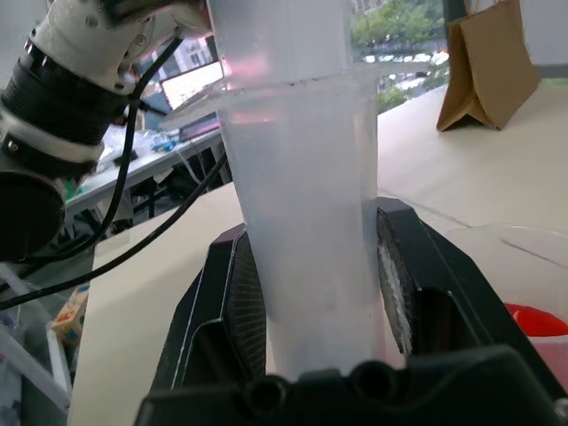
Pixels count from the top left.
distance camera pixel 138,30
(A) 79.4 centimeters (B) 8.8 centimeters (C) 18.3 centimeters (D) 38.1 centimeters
C

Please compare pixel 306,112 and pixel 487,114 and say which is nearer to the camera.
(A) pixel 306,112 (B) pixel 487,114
A

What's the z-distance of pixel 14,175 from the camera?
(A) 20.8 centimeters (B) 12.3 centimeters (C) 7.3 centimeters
A

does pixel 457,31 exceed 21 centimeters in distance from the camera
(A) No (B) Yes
B

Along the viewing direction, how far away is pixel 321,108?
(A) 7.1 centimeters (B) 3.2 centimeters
A

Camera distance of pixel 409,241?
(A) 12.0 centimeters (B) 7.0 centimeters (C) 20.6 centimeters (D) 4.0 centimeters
B

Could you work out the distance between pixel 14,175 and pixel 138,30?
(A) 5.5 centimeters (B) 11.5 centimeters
B

